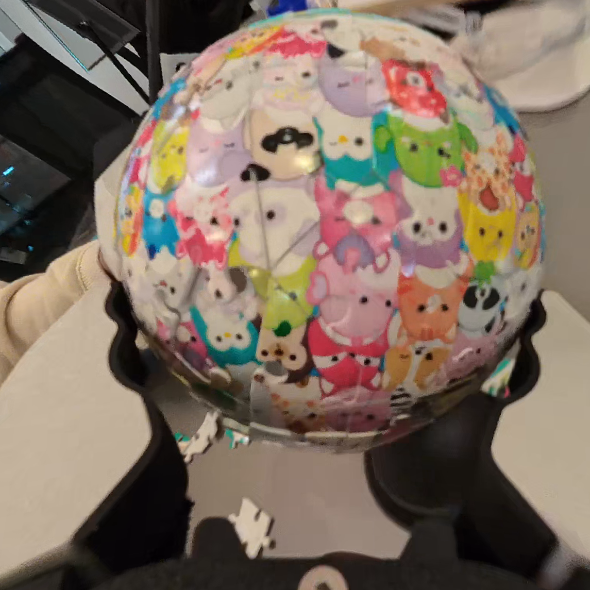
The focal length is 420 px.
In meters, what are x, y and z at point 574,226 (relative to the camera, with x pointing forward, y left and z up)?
(0.269, -0.193, 0.047)

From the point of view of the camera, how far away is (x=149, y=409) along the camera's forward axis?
7.9cm

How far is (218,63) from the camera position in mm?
94

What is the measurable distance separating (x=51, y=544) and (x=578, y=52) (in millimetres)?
502

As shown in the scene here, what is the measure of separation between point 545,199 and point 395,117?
0.910 ft

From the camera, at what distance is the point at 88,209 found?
13.718 feet

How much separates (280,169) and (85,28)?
2019 mm

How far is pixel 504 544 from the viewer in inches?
2.53

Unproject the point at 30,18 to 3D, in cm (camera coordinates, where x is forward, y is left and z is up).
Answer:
(443.1, 255.5, 272.2)

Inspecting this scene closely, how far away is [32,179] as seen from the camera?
420.4 centimetres

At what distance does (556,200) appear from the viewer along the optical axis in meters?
0.290

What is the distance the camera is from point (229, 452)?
323mm

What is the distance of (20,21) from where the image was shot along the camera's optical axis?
4419mm

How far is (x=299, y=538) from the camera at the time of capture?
247mm

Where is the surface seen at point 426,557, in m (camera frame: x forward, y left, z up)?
(0.053, -0.018, -0.035)
